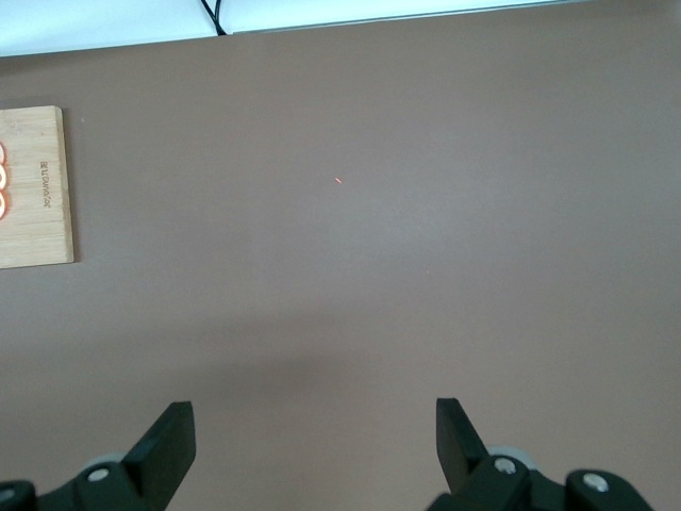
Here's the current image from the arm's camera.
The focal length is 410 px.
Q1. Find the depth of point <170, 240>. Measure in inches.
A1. I'd estimate 24.9 in.

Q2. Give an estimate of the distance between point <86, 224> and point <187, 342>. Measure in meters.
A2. The distance is about 0.242 m.

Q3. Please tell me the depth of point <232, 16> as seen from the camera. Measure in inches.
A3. Around 24.1 in.

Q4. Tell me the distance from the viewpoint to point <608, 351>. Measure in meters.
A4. Maybe 0.620 m.

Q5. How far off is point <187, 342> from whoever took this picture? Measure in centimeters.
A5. Roughly 63.1 cm.

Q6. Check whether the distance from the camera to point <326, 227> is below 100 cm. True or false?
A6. true

